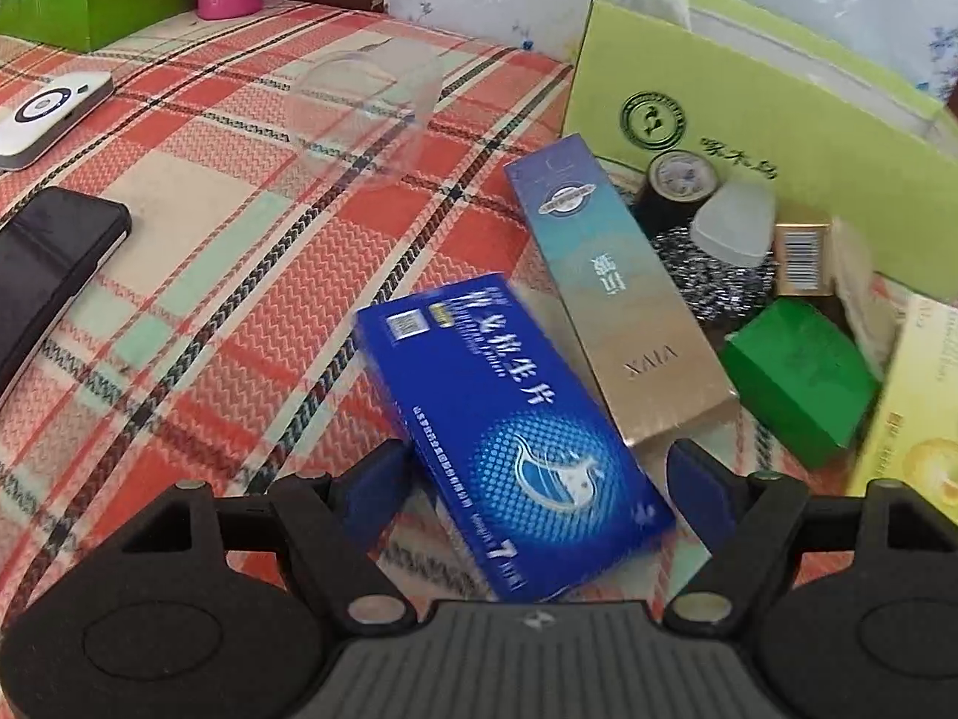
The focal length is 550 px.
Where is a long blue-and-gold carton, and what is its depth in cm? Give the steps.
Position in the image: (611, 286)
Edge pixels: (570, 319), (665, 270)
Size in the image = sqrt((665 - 570)**2 + (319 - 270)**2) = 107 px
Real size ~ 3.7 cm
Distance from the camera = focal length * real size / size in the image = 550 * 3.7 / 107 = 19.0 cm
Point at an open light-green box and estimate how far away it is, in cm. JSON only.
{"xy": [769, 108], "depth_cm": 24.9}
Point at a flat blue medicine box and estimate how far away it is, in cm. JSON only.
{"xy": [516, 436], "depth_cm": 14.4}
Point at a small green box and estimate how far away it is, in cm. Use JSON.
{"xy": [798, 383], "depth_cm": 18.8}
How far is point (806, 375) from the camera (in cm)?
19.2
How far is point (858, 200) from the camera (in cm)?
26.6
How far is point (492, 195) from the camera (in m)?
0.26
